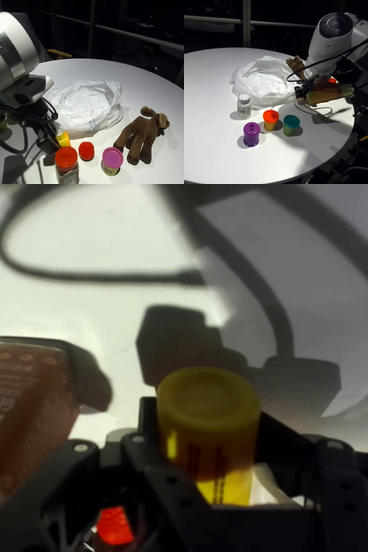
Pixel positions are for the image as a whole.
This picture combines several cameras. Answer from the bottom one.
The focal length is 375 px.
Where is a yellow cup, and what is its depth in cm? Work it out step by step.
Pixel: (212, 401)
Endpoints: (160, 432), (256, 437)
Span in the image = √((256 − 160)² + (437 − 432)²) = 96 px
Real span ≈ 3.5 cm
Depth = focal length × real span ÷ span in the image = 375 × 3.5 ÷ 96 = 13.7 cm
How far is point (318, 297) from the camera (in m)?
0.13
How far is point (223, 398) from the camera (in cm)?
14.3
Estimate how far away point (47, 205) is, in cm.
13.2
